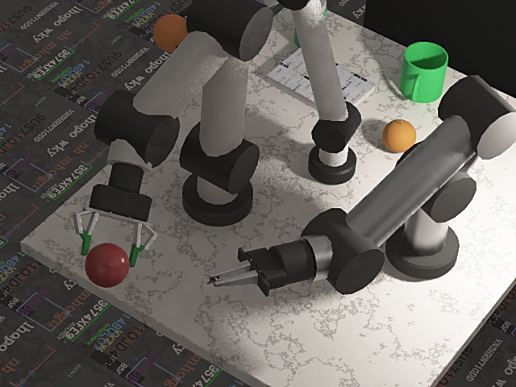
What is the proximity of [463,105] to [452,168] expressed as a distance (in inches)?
4.41

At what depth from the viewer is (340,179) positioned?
3.030 m

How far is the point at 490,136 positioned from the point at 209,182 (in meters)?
0.540

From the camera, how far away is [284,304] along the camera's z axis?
2.824 meters

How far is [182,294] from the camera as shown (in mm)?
2828

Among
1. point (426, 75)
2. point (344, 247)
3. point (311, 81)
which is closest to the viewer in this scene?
point (344, 247)

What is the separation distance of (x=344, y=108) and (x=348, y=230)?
36.6 centimetres

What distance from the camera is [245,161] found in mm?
2875

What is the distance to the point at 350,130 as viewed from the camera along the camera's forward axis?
2.964 m

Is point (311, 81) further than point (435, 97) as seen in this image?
No

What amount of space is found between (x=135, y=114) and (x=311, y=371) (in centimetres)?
54.1

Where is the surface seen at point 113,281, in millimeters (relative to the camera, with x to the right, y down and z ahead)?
(-247, 150, 2669)

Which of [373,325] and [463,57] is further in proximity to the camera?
[463,57]

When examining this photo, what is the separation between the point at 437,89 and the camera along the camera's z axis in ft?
10.529

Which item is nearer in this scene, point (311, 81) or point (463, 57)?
point (311, 81)

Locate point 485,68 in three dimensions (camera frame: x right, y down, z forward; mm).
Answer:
(543, -299, 3732)

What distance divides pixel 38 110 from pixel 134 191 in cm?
174.9

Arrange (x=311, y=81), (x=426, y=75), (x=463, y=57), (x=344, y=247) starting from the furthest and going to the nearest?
(x=463, y=57) → (x=426, y=75) → (x=311, y=81) → (x=344, y=247)

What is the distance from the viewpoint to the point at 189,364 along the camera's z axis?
3791 mm

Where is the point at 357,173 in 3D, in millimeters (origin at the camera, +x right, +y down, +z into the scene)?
(195, -39, 3069)

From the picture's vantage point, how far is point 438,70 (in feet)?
10.388

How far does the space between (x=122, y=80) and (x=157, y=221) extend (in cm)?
160.7

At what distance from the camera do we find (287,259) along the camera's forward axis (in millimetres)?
2617
